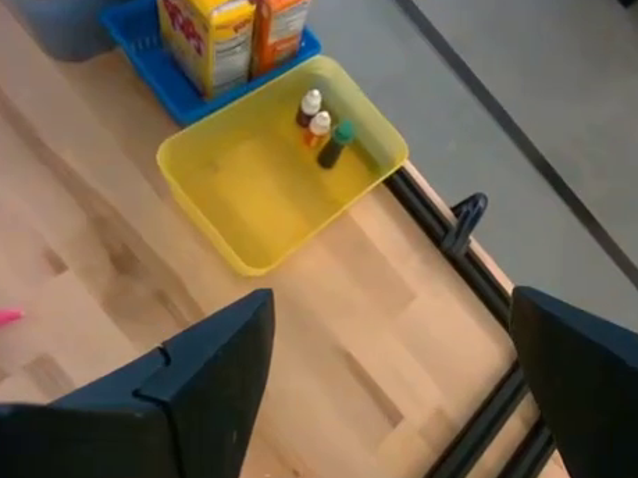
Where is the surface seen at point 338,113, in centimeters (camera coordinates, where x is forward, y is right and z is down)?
(44.1, 2.0, -12.3)

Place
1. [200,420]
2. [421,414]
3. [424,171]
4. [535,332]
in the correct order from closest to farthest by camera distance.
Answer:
[200,420], [535,332], [421,414], [424,171]

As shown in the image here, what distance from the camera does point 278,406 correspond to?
376 millimetres

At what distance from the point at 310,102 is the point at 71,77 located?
209mm

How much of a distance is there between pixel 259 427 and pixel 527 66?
1.906 metres

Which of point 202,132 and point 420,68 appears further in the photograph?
point 420,68

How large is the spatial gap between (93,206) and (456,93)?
1.535 meters

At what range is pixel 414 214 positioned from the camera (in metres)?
0.458

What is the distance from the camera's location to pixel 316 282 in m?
0.415

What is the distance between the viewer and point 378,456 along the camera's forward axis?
38.4cm

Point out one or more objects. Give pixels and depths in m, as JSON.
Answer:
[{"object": "orange box", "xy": [278, 15], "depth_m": 0.350}, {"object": "yellow box", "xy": [207, 28], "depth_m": 0.333}]

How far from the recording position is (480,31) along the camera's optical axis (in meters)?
1.785

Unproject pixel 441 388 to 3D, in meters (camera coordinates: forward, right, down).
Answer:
(0.414, 0.115, 0.139)

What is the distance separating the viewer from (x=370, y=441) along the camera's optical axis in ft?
1.264

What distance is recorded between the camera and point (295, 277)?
0.412 metres

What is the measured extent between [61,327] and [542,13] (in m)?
2.234

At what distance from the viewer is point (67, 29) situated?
379 millimetres

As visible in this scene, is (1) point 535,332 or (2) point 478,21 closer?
(1) point 535,332
